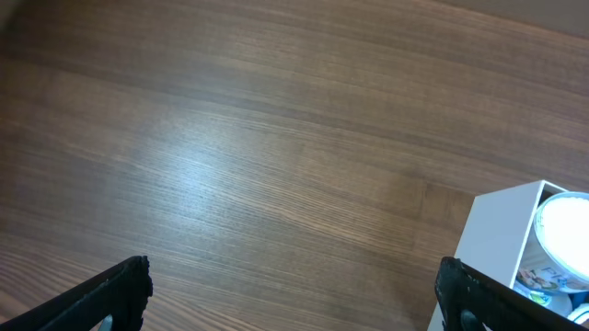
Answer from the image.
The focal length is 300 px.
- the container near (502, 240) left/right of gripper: right
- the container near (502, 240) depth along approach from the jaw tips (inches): 6.1
